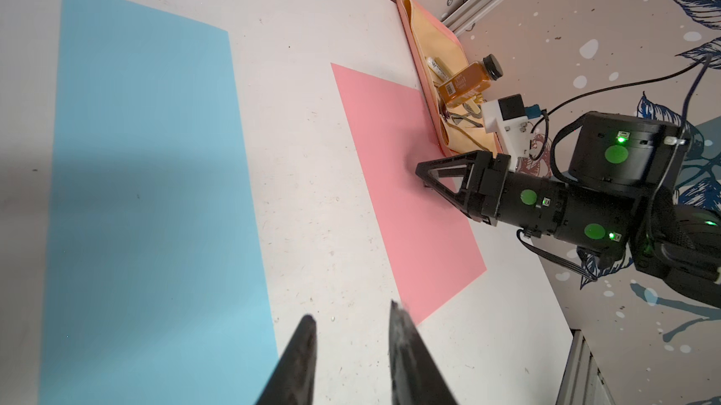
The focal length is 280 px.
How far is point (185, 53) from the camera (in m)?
0.224
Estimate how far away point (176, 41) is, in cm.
22.4
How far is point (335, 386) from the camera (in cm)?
20.7
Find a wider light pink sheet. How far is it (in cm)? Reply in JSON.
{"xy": [428, 240], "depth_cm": 35.4}
